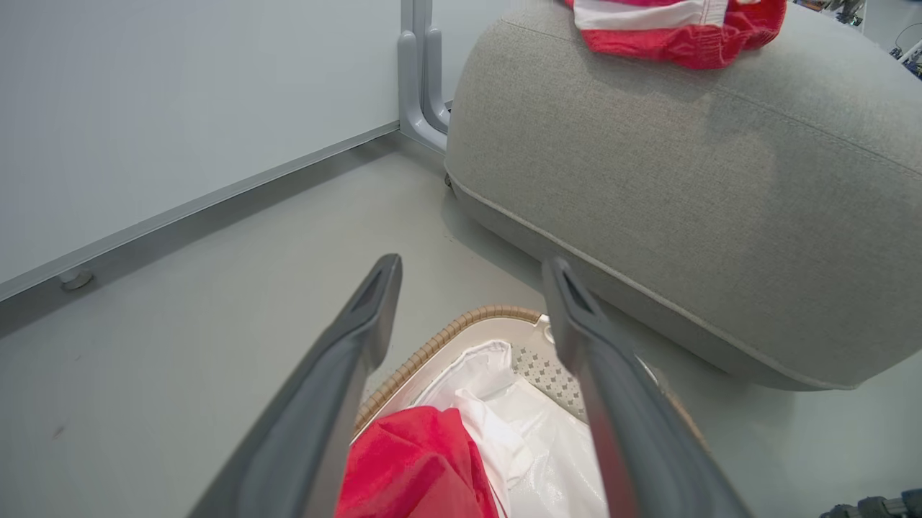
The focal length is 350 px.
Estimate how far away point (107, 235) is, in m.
0.388
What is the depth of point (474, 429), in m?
0.290
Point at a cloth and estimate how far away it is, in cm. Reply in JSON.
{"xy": [696, 33], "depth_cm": 26.0}
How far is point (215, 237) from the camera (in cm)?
48.9
